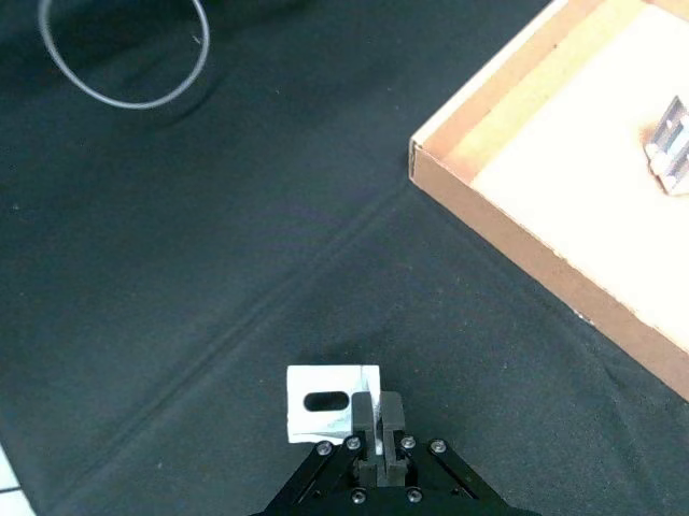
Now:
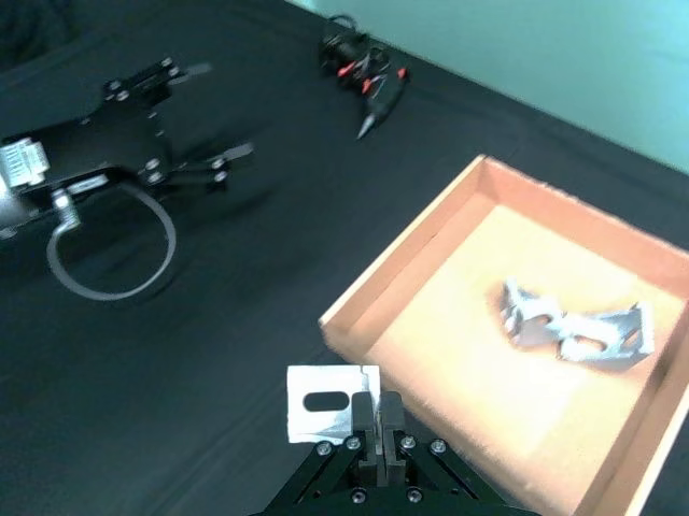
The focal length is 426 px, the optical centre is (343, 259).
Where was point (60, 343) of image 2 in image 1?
[75, 170]
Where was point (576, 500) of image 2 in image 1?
out of view
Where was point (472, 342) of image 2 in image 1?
[606, 182]
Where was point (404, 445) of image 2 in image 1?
on the gripper
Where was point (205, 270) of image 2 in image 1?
[248, 84]
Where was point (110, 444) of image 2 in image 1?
[146, 287]
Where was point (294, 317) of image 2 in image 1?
[367, 145]
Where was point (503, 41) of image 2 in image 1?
out of view
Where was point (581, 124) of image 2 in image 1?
out of view
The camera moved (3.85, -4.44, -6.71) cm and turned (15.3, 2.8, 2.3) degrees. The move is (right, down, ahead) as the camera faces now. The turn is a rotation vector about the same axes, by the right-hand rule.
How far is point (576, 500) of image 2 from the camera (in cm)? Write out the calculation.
Same point in image 1: out of view, so can't triangulate
Depth by eye ~ 24.8 cm
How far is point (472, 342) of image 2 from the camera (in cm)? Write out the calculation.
Same point in image 1: (606, 182)
Lens distortion: small
Without the rotation = (606, 182) rotated by (-15.3, -2.8, -2.3) degrees = (574, 288)
Disparity in x = 574 - 472 = 102 px
Pixels from centre = 574 - 343 = 231 px
Depth = (focal length * move right - pixels from centre * move ahead) / disparity = (426 * 3.85 - 231 * (-6.71)) / 102 = (1640.1 - (-1550.01)) / 102 = 3190.11 / 102 = 31.3 cm
